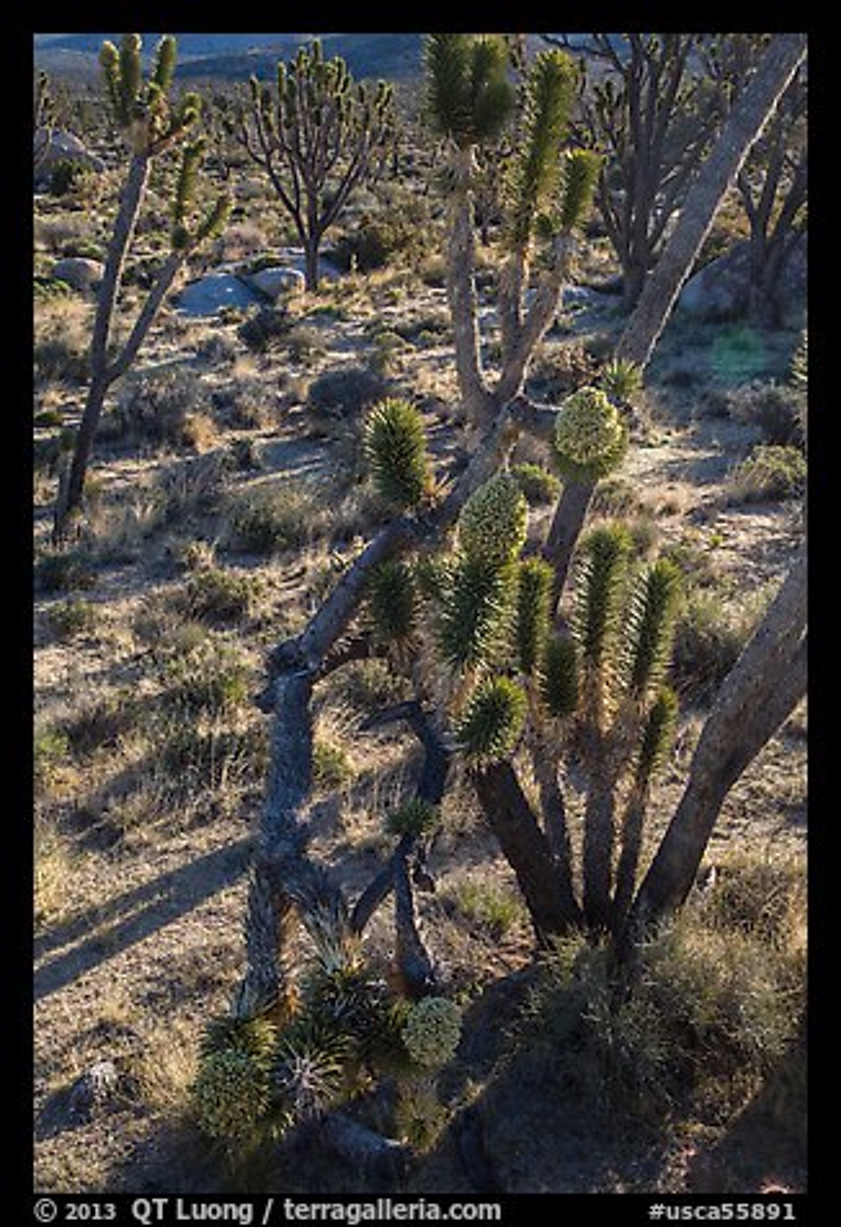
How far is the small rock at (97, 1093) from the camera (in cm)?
464.1
